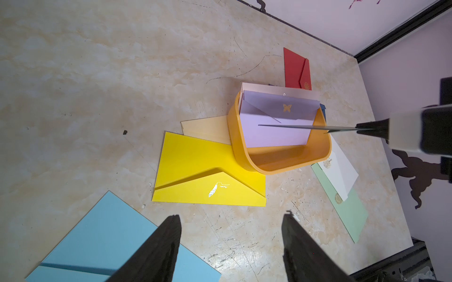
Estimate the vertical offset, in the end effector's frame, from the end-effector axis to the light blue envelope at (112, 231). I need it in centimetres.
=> Down 12.5 centimetres.
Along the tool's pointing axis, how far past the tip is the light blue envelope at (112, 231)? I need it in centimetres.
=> 7.8 centimetres.
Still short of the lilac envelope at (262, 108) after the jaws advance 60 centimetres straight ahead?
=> No.
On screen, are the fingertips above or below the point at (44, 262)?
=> Above.
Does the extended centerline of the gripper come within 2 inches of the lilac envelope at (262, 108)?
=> No.
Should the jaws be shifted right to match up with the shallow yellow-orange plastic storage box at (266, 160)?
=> Yes.
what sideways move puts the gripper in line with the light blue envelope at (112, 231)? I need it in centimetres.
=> Left 16.2 centimetres.
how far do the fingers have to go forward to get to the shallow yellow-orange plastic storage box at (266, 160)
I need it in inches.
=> 9.3 inches.
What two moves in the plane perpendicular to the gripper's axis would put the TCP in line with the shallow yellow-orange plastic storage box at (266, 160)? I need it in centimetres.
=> Right 8.7 centimetres, down 12.2 centimetres.
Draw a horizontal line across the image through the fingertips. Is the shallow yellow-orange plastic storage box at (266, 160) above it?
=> Yes.
